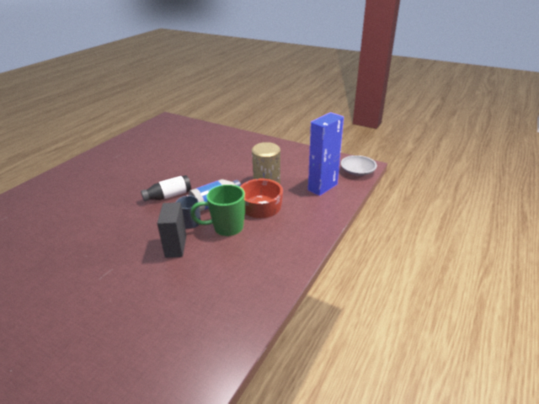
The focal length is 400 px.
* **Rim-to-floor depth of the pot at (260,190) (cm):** 4.7 cm
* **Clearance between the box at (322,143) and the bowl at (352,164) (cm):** 4.4 cm
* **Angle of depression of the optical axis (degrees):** 35 deg
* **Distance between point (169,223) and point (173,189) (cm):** 23.8 cm
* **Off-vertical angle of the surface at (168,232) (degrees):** 0 deg
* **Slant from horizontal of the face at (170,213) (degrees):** 0 deg
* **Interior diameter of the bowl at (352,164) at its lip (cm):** 9.2 cm
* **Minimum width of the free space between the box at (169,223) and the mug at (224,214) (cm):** 1.8 cm
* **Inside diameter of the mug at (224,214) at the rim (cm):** 7.7 cm
